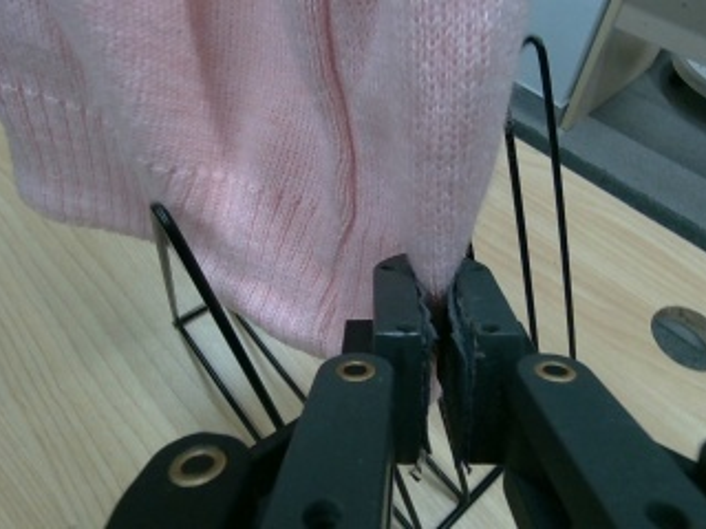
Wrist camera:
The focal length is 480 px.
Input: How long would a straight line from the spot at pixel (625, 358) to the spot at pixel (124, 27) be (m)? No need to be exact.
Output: 0.31
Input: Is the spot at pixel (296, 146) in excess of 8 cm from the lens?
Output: yes
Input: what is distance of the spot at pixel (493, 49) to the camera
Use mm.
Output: 74
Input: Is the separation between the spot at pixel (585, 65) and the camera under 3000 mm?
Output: yes
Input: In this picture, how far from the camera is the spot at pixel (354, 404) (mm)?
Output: 63
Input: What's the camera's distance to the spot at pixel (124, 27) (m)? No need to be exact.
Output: 0.12
